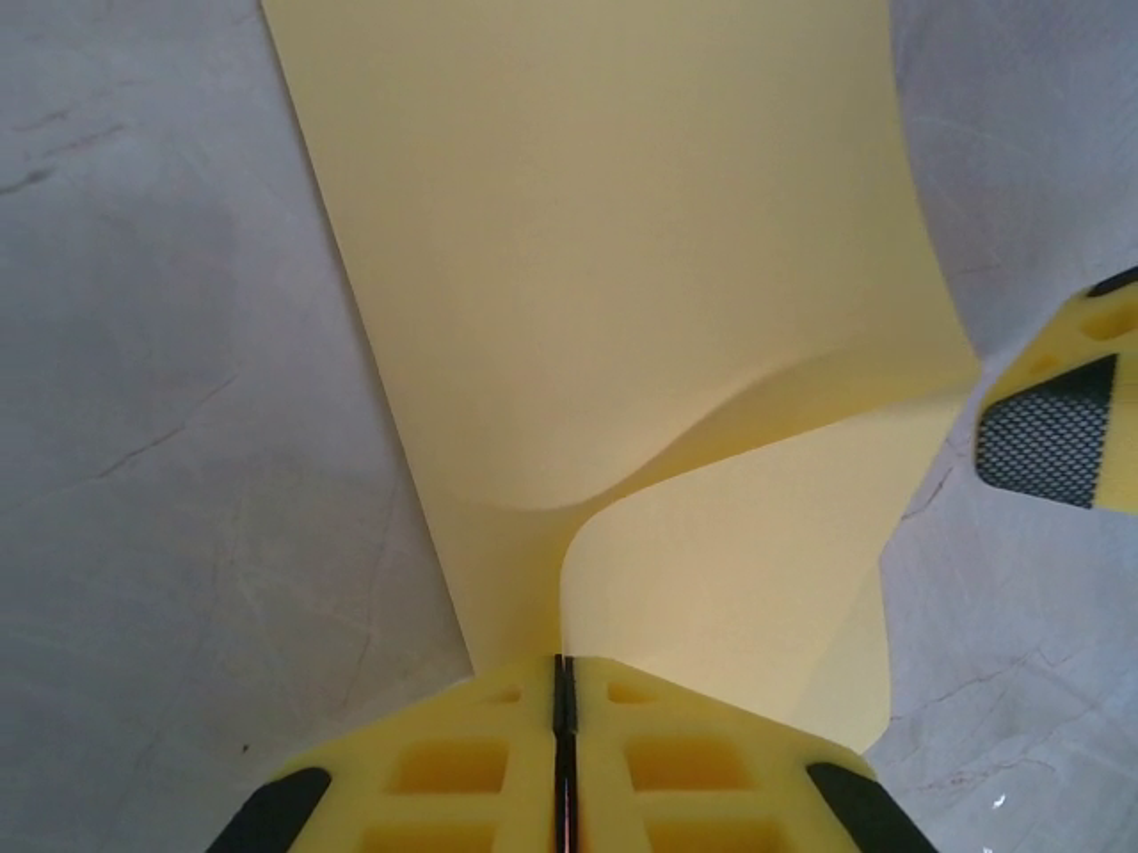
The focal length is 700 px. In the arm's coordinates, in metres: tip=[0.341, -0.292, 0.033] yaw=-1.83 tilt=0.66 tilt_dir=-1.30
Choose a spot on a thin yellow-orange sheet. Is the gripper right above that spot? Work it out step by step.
Thin yellow-orange sheet: at (605, 267)
Spot straight below the gripper: (516, 657)
Error right in the picture ~ 0.014 m
Error up in the picture ~ 0.056 m
Picture right, in the arm's axes = (cos(yaw), sin(yaw)) = (cos(-1.83), sin(-1.83)) = (-0.256, -0.967)
Picture up, in the arm's axes = (-sin(yaw), cos(yaw)) = (0.967, -0.256)
Move = error right * picture right + error up * picture up = 0.014 * (-0.256, -0.967) + 0.056 * (0.967, -0.256) = (0.051, -0.028) m
Target = tip + move = (0.341, -0.292) + (0.051, -0.028) = (0.392, -0.320) m
Length of the move = sqrt(0.051**2 + (-0.028)**2) = 0.058 m
Lined up (within 0.02 m)? 0.058 >= 0.02, so no
